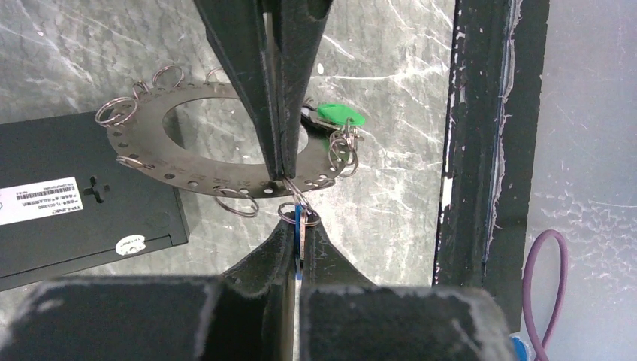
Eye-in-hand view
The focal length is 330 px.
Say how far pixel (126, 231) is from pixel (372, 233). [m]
0.203 m

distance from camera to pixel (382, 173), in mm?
304 mm

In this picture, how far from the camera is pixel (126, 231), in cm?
21.7 cm

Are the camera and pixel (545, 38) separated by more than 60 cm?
no

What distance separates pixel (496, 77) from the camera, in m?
0.332 m

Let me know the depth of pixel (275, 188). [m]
0.160 m

